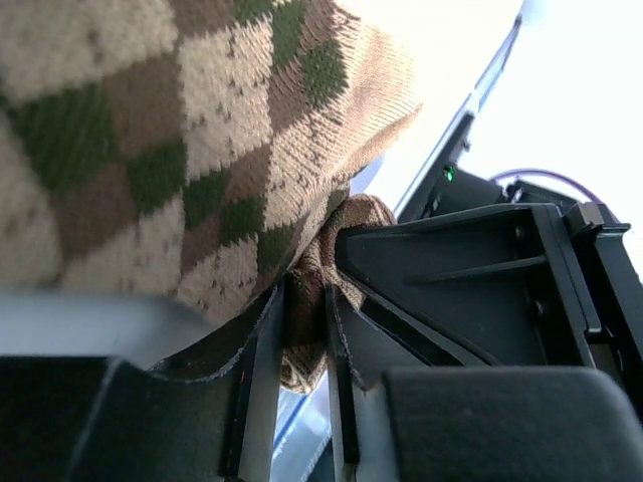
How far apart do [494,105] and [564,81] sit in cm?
10.1

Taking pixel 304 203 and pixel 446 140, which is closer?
pixel 304 203

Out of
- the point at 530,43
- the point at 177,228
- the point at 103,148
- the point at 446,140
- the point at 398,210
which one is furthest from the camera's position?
the point at 530,43

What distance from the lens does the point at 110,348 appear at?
3.57 inches

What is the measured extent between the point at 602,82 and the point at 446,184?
1.037ft

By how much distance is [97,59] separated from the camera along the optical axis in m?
0.06

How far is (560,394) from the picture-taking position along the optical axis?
0.03 metres

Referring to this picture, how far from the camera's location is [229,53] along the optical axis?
3.12 inches

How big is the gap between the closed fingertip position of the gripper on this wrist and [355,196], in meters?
0.04

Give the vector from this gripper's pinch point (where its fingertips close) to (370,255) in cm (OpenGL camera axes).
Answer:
(2.5, 1.3, -0.4)

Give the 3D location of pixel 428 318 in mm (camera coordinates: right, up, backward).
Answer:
(39, -27, -140)

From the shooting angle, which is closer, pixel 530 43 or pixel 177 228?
pixel 177 228

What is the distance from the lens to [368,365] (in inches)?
3.03

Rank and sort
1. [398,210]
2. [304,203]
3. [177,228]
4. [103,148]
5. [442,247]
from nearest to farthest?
[103,148]
[177,228]
[304,203]
[442,247]
[398,210]

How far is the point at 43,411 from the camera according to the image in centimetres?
3.5

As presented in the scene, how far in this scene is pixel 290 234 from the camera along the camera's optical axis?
0.12 meters

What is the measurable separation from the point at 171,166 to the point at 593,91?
620 millimetres

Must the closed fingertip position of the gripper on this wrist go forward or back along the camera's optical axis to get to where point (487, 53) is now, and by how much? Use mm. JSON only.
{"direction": "forward", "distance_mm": 271}

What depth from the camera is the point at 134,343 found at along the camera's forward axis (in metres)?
0.10

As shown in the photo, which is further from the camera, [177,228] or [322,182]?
[322,182]

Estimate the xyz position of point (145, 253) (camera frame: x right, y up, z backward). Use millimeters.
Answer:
(-38, -2, -85)

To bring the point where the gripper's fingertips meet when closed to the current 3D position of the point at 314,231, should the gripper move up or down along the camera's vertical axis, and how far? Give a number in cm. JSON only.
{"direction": "up", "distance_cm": 2.2}

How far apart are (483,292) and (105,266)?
0.403 feet

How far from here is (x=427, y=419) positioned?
36 millimetres

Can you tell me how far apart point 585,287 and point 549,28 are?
510mm

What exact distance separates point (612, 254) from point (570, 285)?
0.063ft

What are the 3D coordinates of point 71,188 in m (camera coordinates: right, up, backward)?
(-0.042, 0.009, -0.066)
